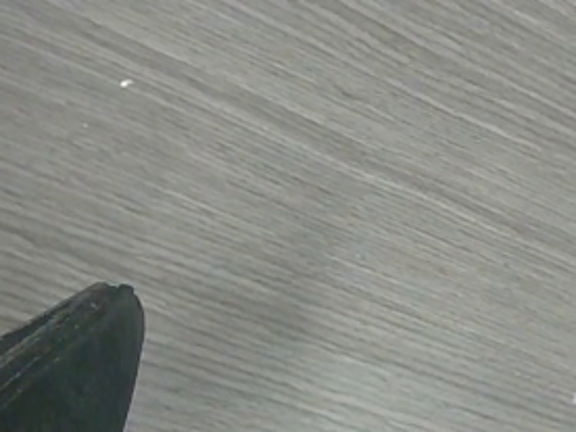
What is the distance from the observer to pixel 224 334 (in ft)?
0.883

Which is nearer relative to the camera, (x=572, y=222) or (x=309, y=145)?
(x=309, y=145)

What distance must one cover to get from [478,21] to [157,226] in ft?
0.483

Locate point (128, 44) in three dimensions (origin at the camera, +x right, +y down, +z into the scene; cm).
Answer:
(-5.0, -5.5, 27.0)

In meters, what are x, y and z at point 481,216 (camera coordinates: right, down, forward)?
(0.073, 0.000, 0.304)

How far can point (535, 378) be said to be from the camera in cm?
30.3

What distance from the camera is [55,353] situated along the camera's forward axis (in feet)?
0.381

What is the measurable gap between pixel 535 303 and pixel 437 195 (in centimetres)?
5.8

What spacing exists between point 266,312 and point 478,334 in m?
0.082

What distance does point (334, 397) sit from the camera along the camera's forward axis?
278mm

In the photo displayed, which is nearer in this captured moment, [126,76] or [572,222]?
[126,76]

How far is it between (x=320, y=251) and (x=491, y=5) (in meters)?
0.123

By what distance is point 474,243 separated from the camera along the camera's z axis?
0.302 meters

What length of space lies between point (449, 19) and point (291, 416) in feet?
0.519

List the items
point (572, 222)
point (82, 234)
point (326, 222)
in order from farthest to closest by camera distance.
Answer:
point (572, 222) > point (326, 222) > point (82, 234)

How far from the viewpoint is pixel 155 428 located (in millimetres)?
259

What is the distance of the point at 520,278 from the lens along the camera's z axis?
306 millimetres

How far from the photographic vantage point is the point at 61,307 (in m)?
0.135

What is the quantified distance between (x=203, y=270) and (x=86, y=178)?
4.6 cm

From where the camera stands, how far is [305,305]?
27.9 cm

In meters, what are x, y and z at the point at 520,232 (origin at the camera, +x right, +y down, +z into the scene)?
(0.090, 0.006, 0.309)

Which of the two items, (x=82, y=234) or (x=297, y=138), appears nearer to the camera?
(x=82, y=234)

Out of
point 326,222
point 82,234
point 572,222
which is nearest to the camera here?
point 82,234
